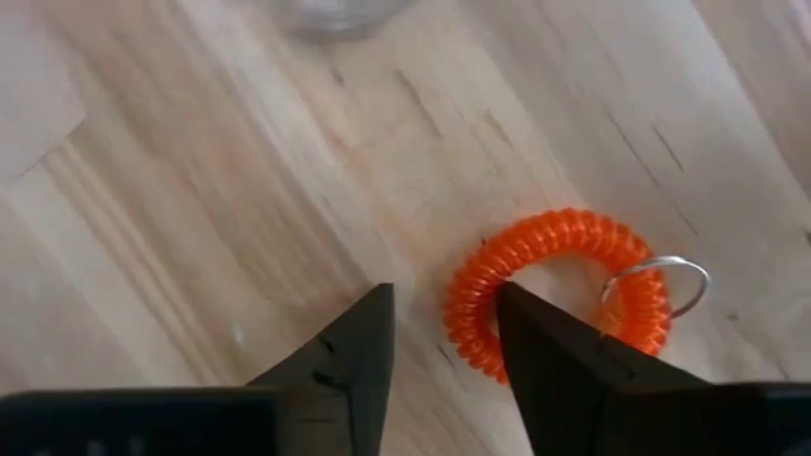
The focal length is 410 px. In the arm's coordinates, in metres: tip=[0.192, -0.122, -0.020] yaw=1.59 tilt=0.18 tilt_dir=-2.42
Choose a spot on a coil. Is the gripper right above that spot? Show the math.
Coil: pixel (470, 316)
Spot straight below the gripper: (448, 299)
Offset right in the image ≈ 0.005 m
Offset up in the image ≈ 0.001 m
Image right, in the arm's axes = (cos(yaw), sin(yaw)) = (cos(1.59), sin(1.59)) = (-0.019, 1.000)
Image up, in the arm's axes = (-sin(yaw), cos(yaw)) = (-1.000, -0.019)
Move = offset right × image right + offset up × image up = 0.005 × (-0.019, 1.000) + 0.001 × (-1.000, -0.019) = (-0.001, 0.005) m
New position = tip + move = (0.192, -0.122) + (-0.001, 0.005) = (0.191, -0.117) m
Length of the move = √((-0.001)² + 0.005²) = 0.005 m
Lined up (within 0.02 m)? 0.005 < 0.02, so yes
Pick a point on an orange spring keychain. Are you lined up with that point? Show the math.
Orange spring keychain: pixel (559, 291)
Spot straight below the gripper: (448, 299)
Offset right in the image ≈ 0.026 m
Offset up in the image ≈ 0.006 m
Image right, in the arm's axes = (cos(yaw), sin(yaw)) = (cos(1.59), sin(1.59)) = (-0.019, 1.000)
Image up, in the arm's axes = (-sin(yaw), cos(yaw)) = (-1.000, -0.019)
Move = offset right × image right + offset up × image up = 0.026 × (-0.019, 1.000) + 0.006 × (-1.000, -0.019) = (-0.006, 0.026) m
New position = tip + move = (0.192, -0.122) + (-0.006, 0.026) = (0.186, -0.096) m
Length of the move = √((-0.006)² + 0.026²) = 0.027 m
Lined up (within 0.02 m)? 0.027 ≥ 0.02, so no
